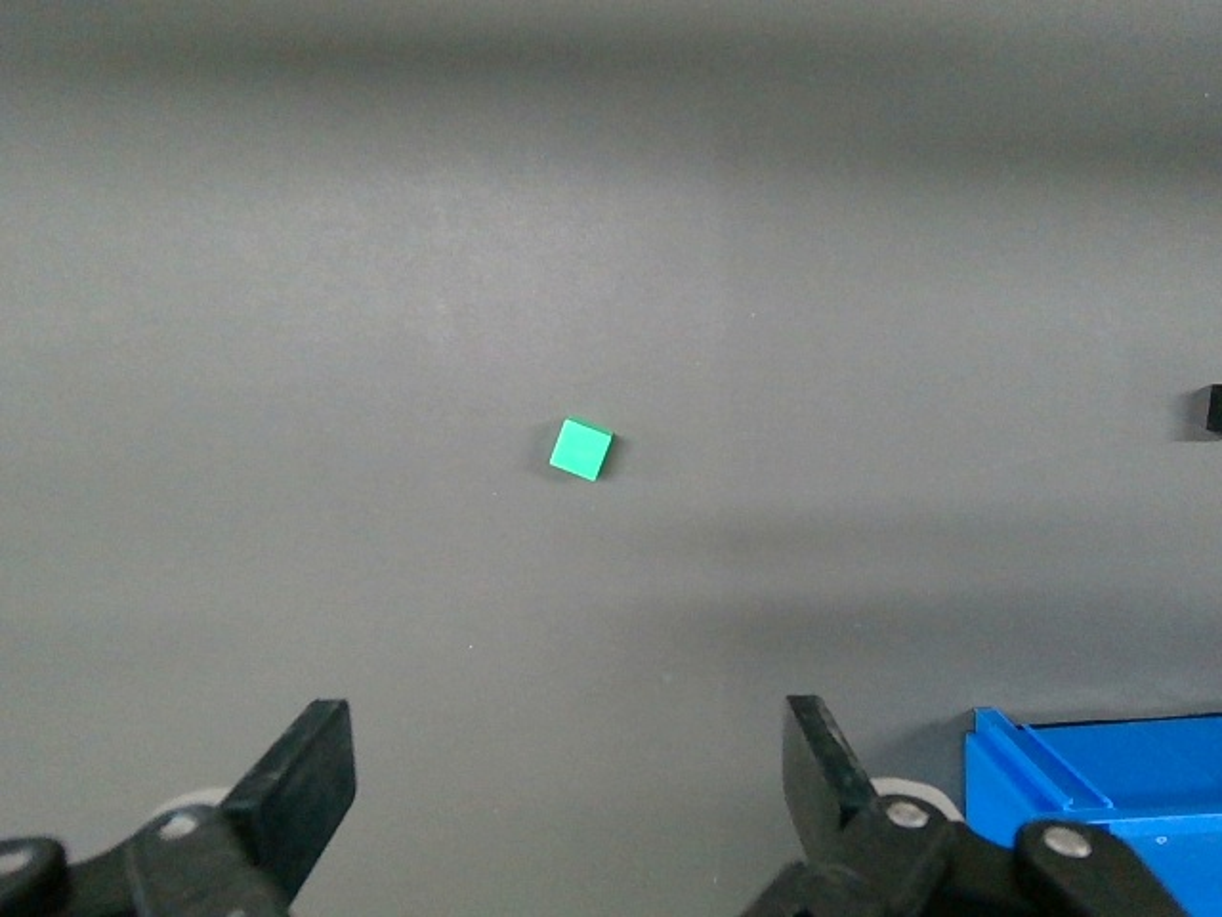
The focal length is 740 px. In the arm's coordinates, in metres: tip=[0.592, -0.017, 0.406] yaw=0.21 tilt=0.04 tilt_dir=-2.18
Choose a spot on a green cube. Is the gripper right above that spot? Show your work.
Green cube: pixel (583, 444)
Where the gripper would land: (620, 485)
Offset right in the picture ≈ -0.027 m
Offset up in the picture ≈ 0.033 m
Picture right, in the arm's axes = (cos(yaw), sin(yaw)) = (cos(0.21), sin(0.21)) = (0.978, 0.208)
Picture up, in the arm's axes = (-sin(yaw), cos(yaw)) = (-0.208, 0.978)
Move = offset right * picture right + offset up * picture up = -0.027 * (0.978, 0.208) + 0.033 * (-0.208, 0.978) = (-0.033, 0.027) m
Goal = tip + move = (0.592, -0.017) + (-0.033, 0.027) = (0.559, 0.010) m
Distance to move = sqrt((-0.033)^2 + 0.027^2) = 0.043 m
Lined up (within 0.02 m)? 0.043 >= 0.02, so no
